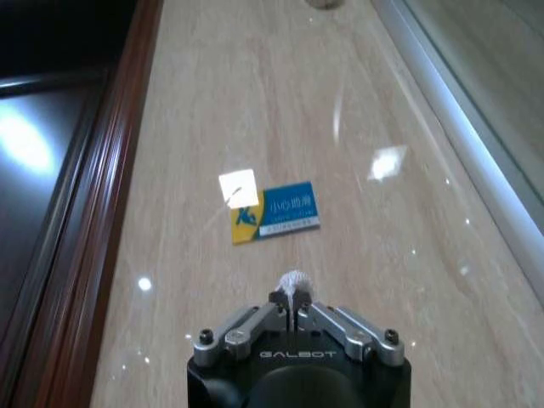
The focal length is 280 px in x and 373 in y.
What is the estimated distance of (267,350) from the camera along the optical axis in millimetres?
141

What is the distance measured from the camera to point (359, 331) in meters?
0.143

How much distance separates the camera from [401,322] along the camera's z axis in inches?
11.67

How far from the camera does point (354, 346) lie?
0.434 ft
